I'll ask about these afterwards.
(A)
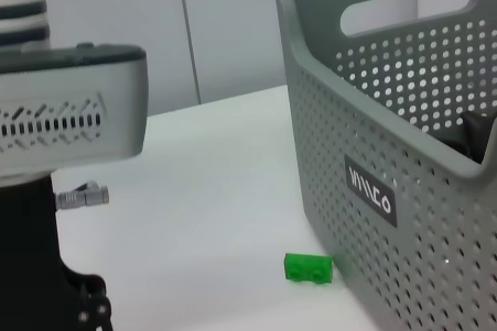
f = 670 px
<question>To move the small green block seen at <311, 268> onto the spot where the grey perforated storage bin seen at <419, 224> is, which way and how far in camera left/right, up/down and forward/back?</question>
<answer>Right: 1.0 inches, up: 2.1 inches, back: 5.1 inches</answer>
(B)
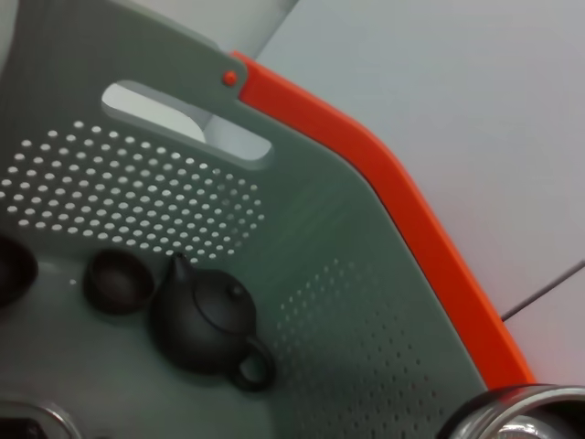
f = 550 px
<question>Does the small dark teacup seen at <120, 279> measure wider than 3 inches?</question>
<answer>No</answer>
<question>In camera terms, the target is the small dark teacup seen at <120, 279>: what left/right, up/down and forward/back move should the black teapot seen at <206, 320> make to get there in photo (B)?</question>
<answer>Left: 2.4 inches, up: 1.0 inches, forward: 0.7 inches</answer>
